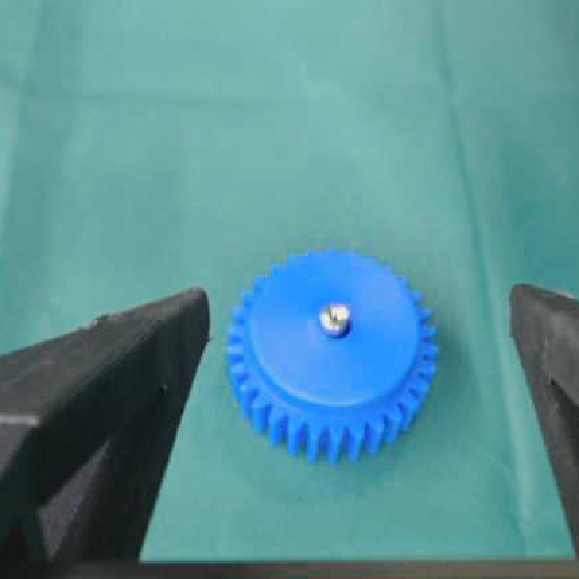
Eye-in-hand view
How wide should I open the fingers to get around the gear near column 330, row 354?
A: 3.6 in B: 27.7 in C: 7.1 in D: 14.0 in
Answer: A
What is the true 3D distance from the hub near column 333, row 321 to the gear near column 330, row 354?
Answer: 0.6 in
Find the distance between the hub near column 333, row 321 and the camera.
A: 14.5 in B: 6.3 in C: 22.1 in D: 9.5 in
Answer: A
